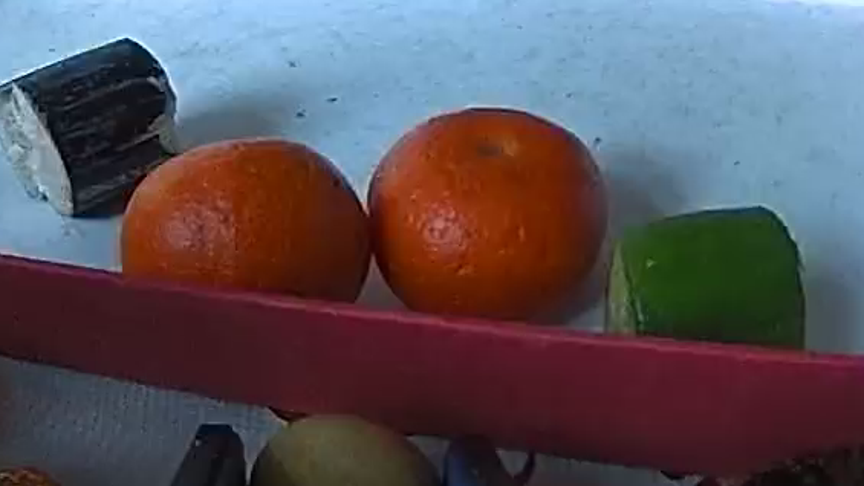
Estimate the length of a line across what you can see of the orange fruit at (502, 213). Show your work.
Real size ≈ 4.1 cm
Edge pixels: (369, 213), (606, 213)
Apparent size = 606 - 369 = 237 px
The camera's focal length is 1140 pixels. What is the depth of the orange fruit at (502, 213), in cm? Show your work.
Distance = focal length · real size / apparent size = 1140 · 4.1 / 237 = 19.7 cm
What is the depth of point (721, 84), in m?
0.27
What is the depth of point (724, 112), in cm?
25.9
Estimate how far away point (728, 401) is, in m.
0.16
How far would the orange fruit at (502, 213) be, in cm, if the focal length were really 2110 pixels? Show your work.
Distance = focal length · real size / apparent size = 2110 · 4.1 / 237 = 36.5 cm
